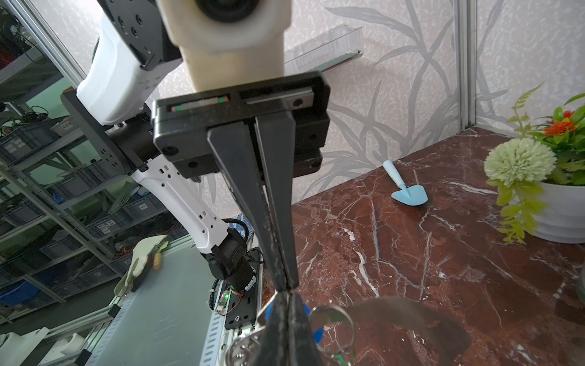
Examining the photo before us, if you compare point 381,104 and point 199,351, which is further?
point 381,104

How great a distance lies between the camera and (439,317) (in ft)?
1.007

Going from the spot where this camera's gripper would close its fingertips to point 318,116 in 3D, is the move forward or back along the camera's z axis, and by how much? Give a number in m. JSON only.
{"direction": "forward", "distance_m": 0.040}

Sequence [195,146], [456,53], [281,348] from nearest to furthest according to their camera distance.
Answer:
[281,348] < [195,146] < [456,53]

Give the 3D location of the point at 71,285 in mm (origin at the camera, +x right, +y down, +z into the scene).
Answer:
(-2533, 1119, 2433)

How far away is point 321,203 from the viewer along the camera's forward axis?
64.7cm

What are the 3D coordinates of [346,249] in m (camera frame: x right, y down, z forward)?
(0.142, 0.140, 0.472)

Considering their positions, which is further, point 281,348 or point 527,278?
point 527,278

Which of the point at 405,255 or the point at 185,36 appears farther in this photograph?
the point at 405,255

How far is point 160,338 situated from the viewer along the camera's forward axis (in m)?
0.492

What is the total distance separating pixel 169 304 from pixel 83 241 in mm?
2458

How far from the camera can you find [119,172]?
0.329 metres

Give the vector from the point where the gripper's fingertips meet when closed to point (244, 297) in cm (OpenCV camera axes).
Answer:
(-9.2, 19.3, 38.0)

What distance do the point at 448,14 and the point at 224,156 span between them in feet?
2.587

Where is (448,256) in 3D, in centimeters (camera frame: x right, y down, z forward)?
(29.4, 12.0, 36.9)

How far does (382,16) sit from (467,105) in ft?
1.216

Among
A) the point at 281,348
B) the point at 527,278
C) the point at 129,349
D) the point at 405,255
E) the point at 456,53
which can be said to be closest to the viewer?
the point at 281,348

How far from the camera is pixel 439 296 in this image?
0.327 metres

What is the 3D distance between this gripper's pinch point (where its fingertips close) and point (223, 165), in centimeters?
6.6

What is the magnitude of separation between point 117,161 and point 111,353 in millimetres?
510

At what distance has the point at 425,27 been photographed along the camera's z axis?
1.888 ft

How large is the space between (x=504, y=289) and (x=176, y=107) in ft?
1.515

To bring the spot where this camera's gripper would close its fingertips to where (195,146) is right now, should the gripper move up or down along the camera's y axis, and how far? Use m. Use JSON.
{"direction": "up", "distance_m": 0.070}

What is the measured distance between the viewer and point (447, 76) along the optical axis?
2.066 ft

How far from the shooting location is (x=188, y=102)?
0.364 feet

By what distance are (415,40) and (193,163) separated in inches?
28.67

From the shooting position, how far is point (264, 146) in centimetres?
10.2
